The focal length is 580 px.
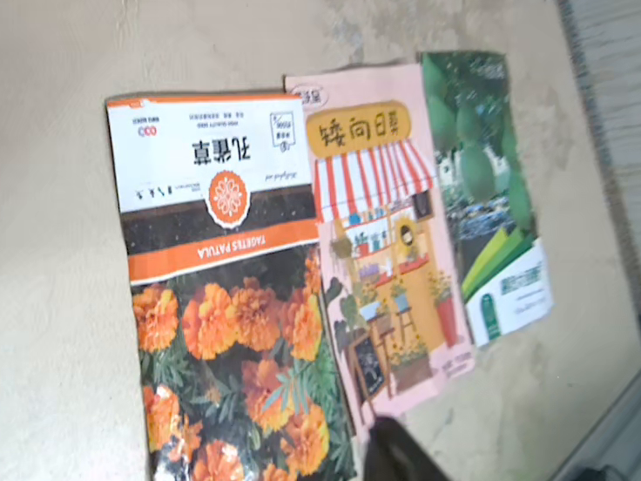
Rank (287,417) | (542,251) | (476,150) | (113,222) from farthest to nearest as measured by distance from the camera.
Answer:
(542,251) → (476,150) → (287,417) → (113,222)

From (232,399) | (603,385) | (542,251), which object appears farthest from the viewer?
(603,385)

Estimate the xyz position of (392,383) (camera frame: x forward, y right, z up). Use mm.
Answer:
(341, 32, -66)

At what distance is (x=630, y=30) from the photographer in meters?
0.60

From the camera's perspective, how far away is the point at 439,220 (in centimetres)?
38.7

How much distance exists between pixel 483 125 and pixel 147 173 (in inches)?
10.83

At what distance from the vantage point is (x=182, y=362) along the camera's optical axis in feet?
0.79

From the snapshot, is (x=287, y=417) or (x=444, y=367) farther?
(x=444, y=367)

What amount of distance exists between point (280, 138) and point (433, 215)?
129 millimetres

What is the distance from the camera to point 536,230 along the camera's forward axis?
0.48m

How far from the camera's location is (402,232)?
1.177ft

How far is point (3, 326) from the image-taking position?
18.9 cm

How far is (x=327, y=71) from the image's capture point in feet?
1.07

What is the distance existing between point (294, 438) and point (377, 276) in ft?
0.30

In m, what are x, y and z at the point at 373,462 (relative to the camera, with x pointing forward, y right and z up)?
(0.112, 0.007, -0.034)

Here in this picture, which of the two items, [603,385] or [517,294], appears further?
[603,385]

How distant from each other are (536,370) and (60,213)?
0.35 metres

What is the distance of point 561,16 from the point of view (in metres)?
0.60

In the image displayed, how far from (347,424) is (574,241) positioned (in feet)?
0.96

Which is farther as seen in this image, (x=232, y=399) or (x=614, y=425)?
(x=614, y=425)

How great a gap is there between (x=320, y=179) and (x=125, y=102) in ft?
0.39

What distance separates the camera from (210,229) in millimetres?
255

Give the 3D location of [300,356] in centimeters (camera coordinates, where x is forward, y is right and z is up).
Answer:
(29.0, -1.2, -4.8)
